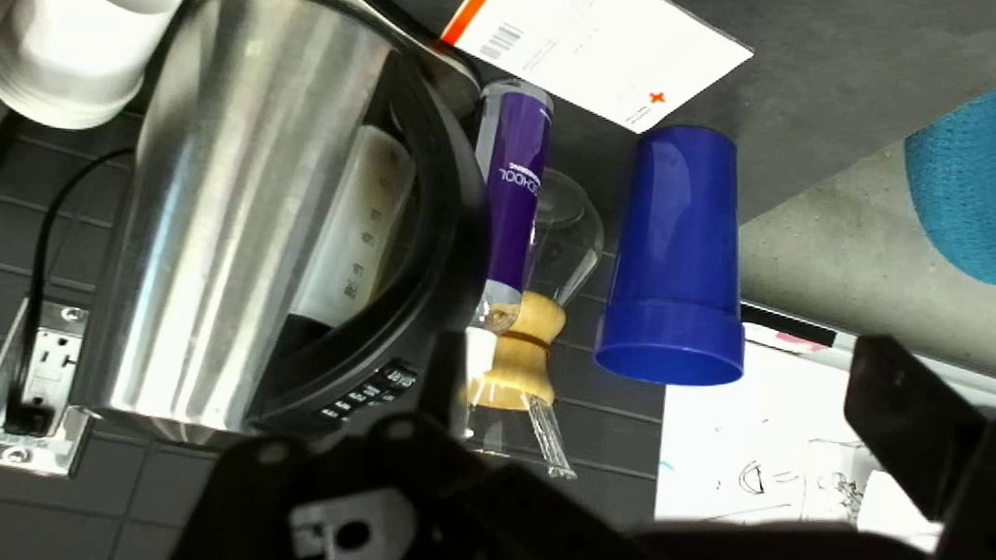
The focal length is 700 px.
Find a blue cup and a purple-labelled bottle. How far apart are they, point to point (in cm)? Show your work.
Blue cup: at (673, 253), depth ≈ 40.4 cm
Purple-labelled bottle: at (519, 177), depth ≈ 39.9 cm
Difference in the image plane ≈ 9.9 cm
Depth difference = 40.4 - 39.9 = 0.5 cm
Distance = sqrt(difference in the image plane^2 + depth difference^2) = sqrt(9.9^2 + 0.5^2) = 9.9 cm
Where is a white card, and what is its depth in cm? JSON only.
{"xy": [602, 36], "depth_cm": 37.6}
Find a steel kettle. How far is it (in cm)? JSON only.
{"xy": [207, 198], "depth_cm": 33.3}
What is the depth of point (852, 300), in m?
0.93
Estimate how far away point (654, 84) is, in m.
0.40
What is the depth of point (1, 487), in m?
0.44
